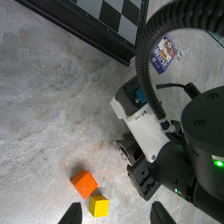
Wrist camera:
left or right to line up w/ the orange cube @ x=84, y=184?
left

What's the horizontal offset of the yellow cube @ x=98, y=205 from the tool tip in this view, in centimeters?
left by 2.8 cm

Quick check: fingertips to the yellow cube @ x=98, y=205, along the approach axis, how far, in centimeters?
9.4 cm

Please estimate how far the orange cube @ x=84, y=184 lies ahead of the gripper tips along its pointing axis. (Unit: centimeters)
9.8 cm

